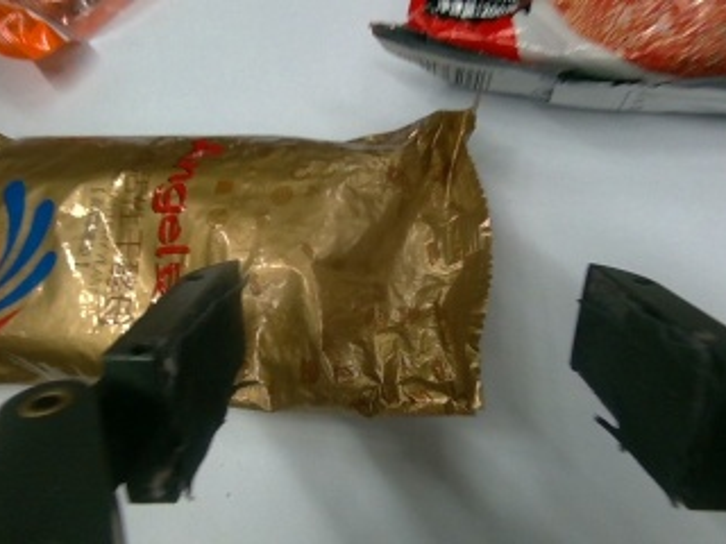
How far does the surface at x=12, y=37 lie from the point of view of this shot? Reply in plain English.
Answer:
The depth is 7.8 inches.
Give me the depth of the surface at x=259, y=227. Reply in plain English.
Answer:
The camera is 5.2 inches from the surface at x=259, y=227.
So which is further, the surface at x=230, y=361 or the surface at x=522, y=393? Reply in plain English.
Answer:
The surface at x=522, y=393 lies farther out.
Tell me the distance from the viewpoint to the surface at x=282, y=261. Reply in plain English.
Answer:
The surface at x=282, y=261 sits about 5.0 inches away.
how far past the surface at x=341, y=431 is the surface at x=277, y=80, depth-wise
Reply in plain English.
Answer:
It's 2.4 inches deeper.
